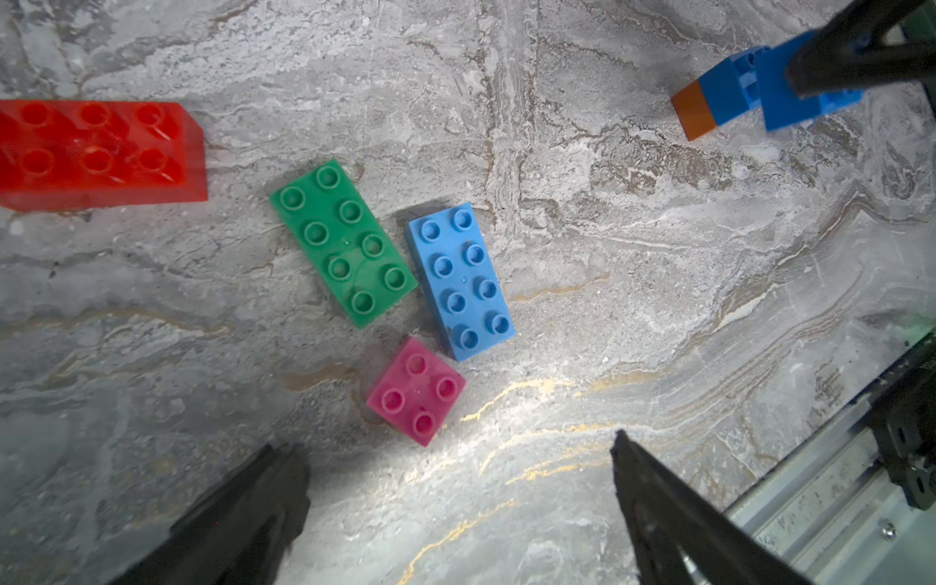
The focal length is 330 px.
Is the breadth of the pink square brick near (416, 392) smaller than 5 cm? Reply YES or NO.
YES
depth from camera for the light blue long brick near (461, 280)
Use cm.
15.1
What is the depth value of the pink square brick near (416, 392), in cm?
13.9
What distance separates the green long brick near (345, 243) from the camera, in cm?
13.7
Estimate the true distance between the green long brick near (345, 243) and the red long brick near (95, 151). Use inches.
3.5
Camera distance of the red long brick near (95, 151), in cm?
11.6
